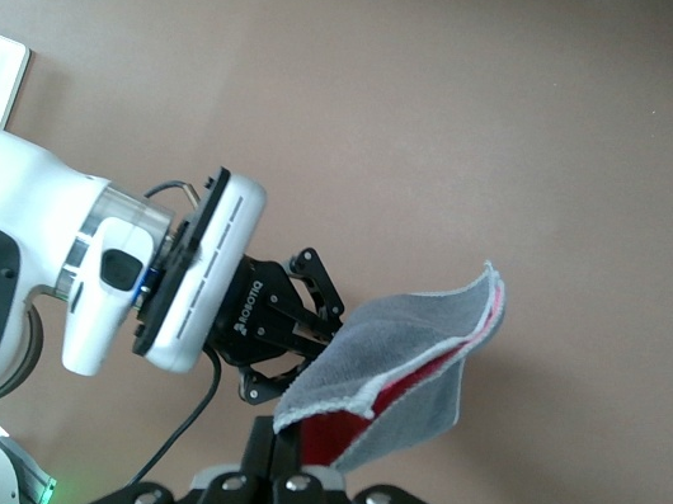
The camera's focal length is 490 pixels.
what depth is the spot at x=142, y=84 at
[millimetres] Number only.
717

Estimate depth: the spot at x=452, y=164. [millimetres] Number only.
560

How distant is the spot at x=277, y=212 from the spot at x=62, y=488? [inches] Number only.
21.1

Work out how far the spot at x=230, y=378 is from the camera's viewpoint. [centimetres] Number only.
62.8

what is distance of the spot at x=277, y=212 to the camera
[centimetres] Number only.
62.6

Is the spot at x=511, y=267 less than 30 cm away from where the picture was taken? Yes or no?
No

